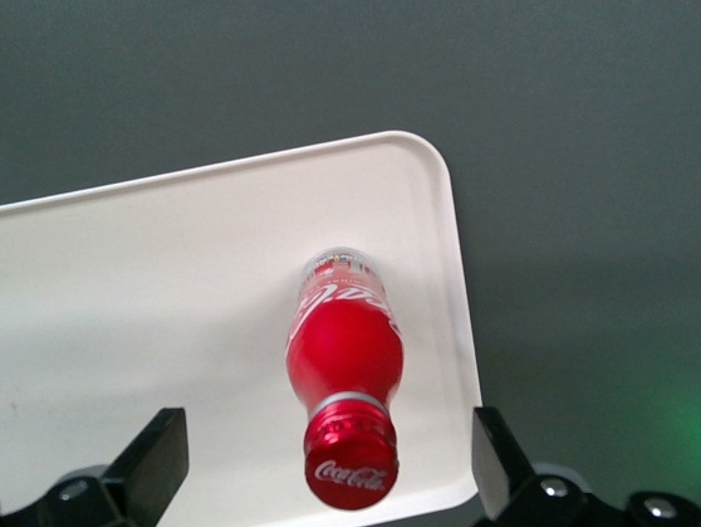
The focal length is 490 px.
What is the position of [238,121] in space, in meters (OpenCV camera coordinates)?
(-0.067, -0.085, 0.288)

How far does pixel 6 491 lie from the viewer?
344 mm

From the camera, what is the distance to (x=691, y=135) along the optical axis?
0.310m

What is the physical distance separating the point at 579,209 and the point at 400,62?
0.502 ft

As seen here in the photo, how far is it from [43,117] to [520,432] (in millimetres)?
383

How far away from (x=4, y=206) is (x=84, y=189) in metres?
0.049

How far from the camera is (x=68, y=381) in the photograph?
0.325 meters

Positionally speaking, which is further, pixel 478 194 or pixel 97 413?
pixel 97 413

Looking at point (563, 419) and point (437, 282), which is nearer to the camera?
point (437, 282)

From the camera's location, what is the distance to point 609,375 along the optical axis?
0.357m

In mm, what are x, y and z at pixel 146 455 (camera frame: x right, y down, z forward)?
(-48, 45, 115)

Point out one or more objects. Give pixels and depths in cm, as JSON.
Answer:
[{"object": "tray", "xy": [136, 301], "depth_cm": 31.3}, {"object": "bottle", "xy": [346, 374], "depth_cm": 17.7}]

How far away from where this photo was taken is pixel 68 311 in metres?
0.312

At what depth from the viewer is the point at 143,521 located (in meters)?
0.114

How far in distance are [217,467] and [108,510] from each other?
0.284m

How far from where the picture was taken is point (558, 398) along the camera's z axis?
359mm

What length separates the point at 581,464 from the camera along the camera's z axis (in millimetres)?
378

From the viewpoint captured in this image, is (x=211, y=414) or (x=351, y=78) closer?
(x=351, y=78)
